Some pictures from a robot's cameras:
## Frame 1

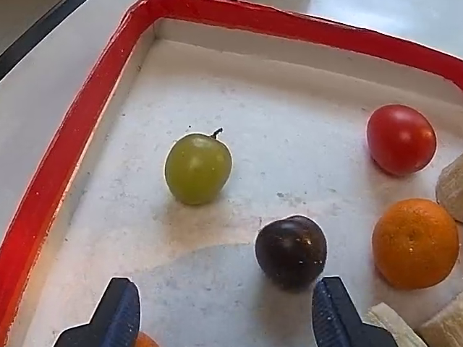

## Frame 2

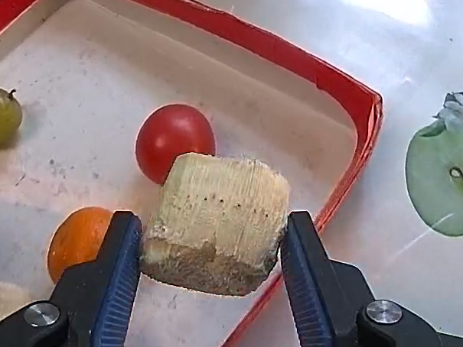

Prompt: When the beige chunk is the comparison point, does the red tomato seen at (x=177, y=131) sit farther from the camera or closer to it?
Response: farther

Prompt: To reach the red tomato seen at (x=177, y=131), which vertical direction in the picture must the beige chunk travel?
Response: up

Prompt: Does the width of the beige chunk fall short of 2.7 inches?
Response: Yes.

